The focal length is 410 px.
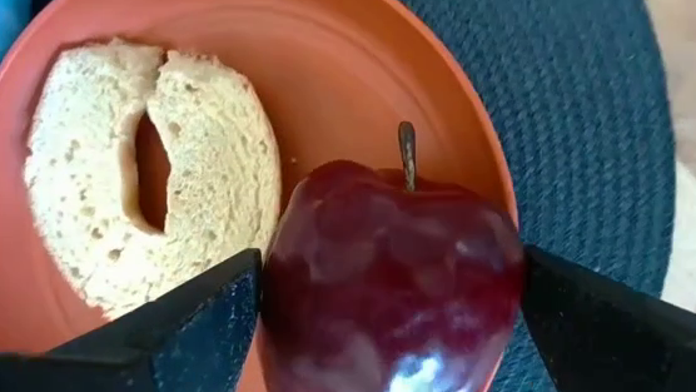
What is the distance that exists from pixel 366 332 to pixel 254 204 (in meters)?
0.074

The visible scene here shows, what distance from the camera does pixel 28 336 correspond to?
6.29 inches

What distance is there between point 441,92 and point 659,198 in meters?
0.084

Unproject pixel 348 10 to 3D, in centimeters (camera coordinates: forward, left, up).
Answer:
(12.7, 0.0, 5.8)

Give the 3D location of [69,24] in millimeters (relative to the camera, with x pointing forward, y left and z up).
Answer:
(142, 98, 60)

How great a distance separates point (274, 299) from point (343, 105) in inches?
3.00

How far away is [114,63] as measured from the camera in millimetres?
148

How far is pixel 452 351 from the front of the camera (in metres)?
0.084

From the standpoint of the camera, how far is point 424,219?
3.52 inches

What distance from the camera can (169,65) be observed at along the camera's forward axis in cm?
14.6

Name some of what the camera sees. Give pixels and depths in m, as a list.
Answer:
- red apple (391, 272): 0.084 m

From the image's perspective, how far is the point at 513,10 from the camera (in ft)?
0.451

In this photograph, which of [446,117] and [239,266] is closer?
[239,266]

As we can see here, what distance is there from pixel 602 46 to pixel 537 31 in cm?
2.1

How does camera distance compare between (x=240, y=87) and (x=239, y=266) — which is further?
(x=240, y=87)

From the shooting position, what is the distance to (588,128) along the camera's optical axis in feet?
0.448

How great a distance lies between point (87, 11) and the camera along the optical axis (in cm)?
14.1
